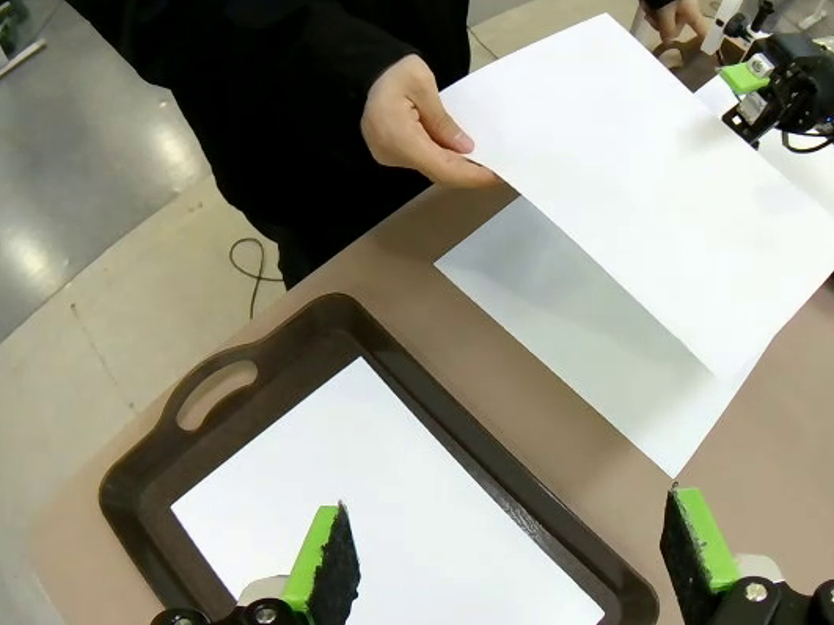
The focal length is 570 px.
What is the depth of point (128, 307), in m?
1.445
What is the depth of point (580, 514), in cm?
45.3
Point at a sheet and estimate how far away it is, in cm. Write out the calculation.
Location: (519, 267)
Endpoints: (465, 242), (715, 422)
Size in pixels = √((715 − 465)² + (422 − 242)²) = 308 px
Physical size ≈ 29.6 cm
Distance = focal length × physical size / size in pixels = 570 × 29.6 / 308 = 54.8 cm
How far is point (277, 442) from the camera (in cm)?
44.7
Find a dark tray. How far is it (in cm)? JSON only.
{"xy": [333, 333], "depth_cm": 49.1}
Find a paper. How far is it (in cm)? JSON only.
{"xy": [467, 610], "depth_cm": 40.5}
